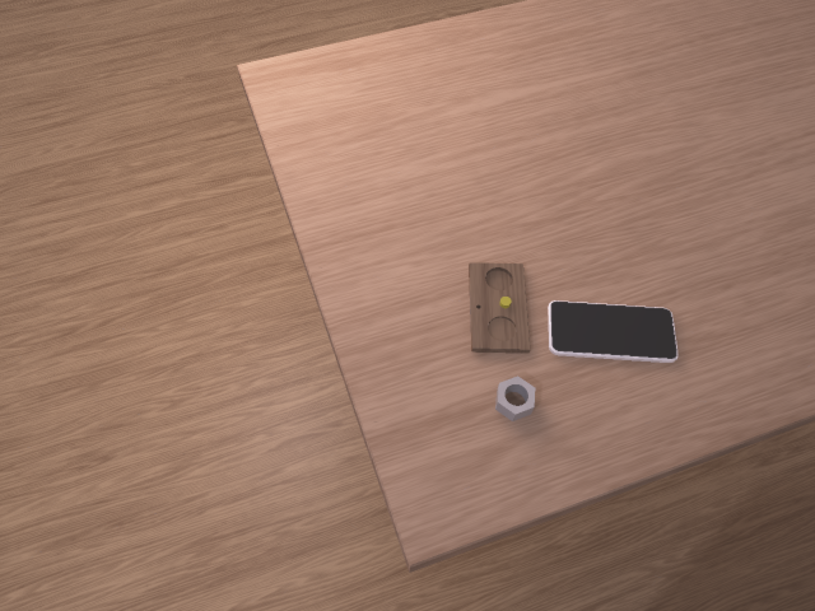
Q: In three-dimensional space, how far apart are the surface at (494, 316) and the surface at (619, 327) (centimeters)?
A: 14.2
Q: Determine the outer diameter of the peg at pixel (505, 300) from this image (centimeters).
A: 1.2
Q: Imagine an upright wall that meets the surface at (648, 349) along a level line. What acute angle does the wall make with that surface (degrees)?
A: 90
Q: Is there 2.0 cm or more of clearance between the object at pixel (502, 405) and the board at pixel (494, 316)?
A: Yes
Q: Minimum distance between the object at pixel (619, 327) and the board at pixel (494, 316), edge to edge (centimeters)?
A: 2.3
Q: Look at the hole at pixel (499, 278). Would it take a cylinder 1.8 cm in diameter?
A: Yes
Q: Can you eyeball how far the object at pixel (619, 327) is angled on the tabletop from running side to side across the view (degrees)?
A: 4
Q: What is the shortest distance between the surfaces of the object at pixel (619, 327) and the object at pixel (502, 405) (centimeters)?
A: 5.7
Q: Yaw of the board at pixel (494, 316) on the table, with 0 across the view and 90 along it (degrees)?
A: 89
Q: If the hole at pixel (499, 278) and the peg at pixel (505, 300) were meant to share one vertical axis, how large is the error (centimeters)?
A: 3.5
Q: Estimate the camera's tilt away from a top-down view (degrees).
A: 31
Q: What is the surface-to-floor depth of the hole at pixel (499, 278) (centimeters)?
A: 0.6
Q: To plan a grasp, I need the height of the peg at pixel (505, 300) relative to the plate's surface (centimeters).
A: 0.6
